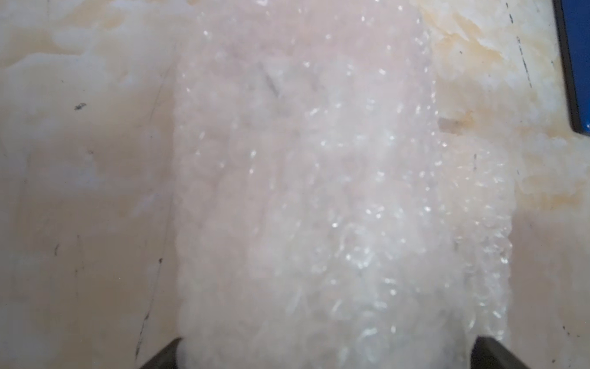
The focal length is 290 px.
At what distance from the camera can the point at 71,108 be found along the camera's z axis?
130 mm

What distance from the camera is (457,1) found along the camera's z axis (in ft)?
0.65

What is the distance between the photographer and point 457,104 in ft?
0.59

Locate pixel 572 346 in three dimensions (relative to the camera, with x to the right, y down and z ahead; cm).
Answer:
(17.9, 9.8, 16.5)

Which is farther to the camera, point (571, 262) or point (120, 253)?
point (571, 262)

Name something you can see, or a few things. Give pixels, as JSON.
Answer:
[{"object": "wrapped vase", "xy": [316, 156]}]

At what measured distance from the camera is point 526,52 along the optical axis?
0.21 meters

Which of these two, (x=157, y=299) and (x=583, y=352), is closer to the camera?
(x=157, y=299)

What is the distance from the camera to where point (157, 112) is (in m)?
0.14

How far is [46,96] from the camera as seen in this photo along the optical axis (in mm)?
128

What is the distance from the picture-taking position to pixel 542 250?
0.17 m

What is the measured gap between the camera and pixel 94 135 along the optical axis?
12.9 cm

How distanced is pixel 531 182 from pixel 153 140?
229mm

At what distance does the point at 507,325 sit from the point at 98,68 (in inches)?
9.52

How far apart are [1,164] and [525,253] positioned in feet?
0.86

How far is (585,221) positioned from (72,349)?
0.30 meters

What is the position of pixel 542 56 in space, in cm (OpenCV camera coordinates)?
(19.9, -9.6, 21.2)
